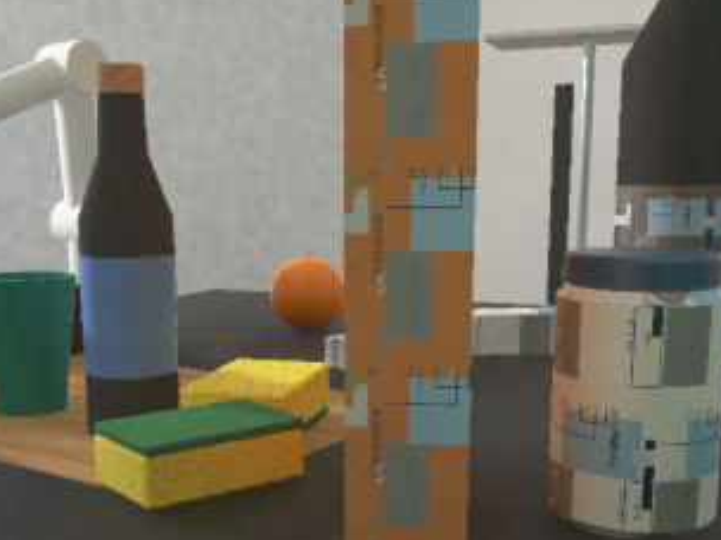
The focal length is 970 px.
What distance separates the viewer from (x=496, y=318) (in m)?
0.894

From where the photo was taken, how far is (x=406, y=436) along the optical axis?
403mm

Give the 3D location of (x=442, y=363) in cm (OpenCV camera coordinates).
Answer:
(3.4, 3.9, 39.9)

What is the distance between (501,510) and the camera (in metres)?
0.472

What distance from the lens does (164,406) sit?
603 millimetres

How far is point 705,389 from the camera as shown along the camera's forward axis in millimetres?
428

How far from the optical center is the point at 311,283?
1.024 meters

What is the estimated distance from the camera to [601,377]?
1.411ft

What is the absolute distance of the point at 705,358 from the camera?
426 mm

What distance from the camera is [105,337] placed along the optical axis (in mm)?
587
